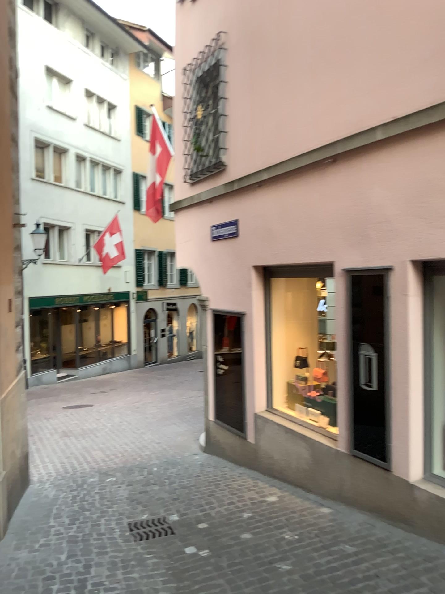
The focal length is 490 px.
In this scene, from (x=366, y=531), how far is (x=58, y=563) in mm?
2394

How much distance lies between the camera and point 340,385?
14.8ft

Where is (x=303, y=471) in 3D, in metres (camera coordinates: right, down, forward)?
(0.81, 1.78, 5.00)

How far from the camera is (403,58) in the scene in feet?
12.4

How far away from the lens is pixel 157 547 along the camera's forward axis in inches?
156

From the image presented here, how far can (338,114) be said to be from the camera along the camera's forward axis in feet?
14.5

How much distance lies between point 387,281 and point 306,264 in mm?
1101

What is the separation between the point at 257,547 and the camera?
12.6 ft

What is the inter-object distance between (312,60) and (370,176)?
1452mm

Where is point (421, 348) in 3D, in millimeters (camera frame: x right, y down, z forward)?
(1551, 412, 3857)

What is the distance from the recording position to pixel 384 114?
3963mm

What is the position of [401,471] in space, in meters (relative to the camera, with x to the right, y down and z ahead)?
(1.43, 1.42, 3.98)

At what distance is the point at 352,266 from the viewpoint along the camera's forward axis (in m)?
4.36

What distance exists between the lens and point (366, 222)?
164 inches

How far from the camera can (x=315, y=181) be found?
4750 millimetres

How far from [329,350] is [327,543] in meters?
1.67
